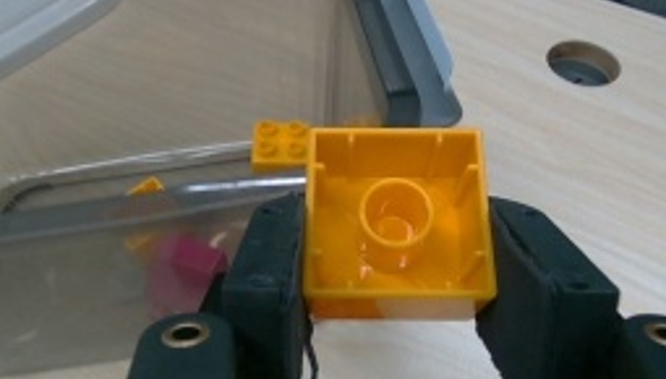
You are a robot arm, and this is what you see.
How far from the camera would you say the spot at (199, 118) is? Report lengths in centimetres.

33.1

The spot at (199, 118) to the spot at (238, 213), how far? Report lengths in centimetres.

18.2

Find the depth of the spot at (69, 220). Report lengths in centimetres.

15.6

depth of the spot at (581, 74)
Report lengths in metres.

0.404

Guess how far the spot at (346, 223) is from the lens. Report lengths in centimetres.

10.2

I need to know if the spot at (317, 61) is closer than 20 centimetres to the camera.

no

